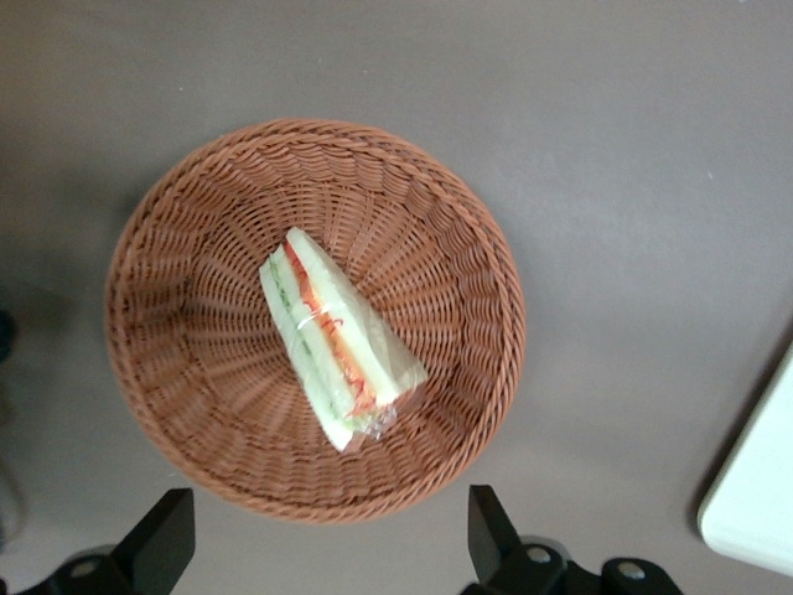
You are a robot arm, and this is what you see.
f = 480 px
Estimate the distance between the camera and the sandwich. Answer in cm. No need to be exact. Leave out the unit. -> 29
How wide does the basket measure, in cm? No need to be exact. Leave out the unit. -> 29
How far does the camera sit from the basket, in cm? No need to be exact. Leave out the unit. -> 34
